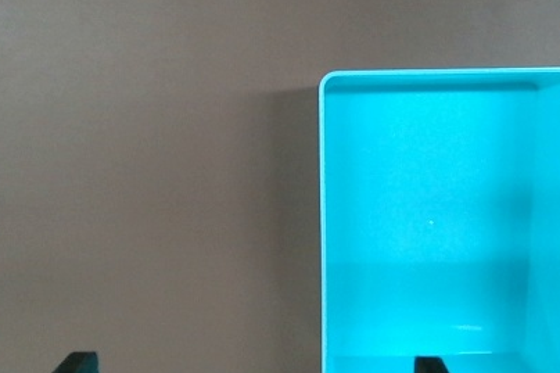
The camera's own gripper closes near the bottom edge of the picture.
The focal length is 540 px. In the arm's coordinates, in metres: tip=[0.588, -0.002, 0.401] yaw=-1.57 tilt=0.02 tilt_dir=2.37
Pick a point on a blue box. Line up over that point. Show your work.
Blue box: at (460, 172)
Where the gripper would land: (285, 179)
Error right in the picture: about 0.183 m
Error up in the picture: about 0.005 m
Picture right, in the arm's axes = (cos(yaw), sin(yaw)) = (cos(-1.57), sin(-1.57)) = (0.001, -1.000)
Picture up, in the arm's axes = (-sin(yaw), cos(yaw)) = (1.000, 0.001)
Move = error right * picture right + error up * picture up = 0.183 * (0.001, -1.000) + 0.005 * (1.000, 0.001) = (0.005, -0.183) m
New position = tip + move = (0.588, -0.002) + (0.005, -0.183) = (0.593, -0.185) m
Length of the move = sqrt(0.005^2 + (-0.183)^2) = 0.183 m
Already lined up (within 0.02 m)? 0.183 >= 0.02, so no
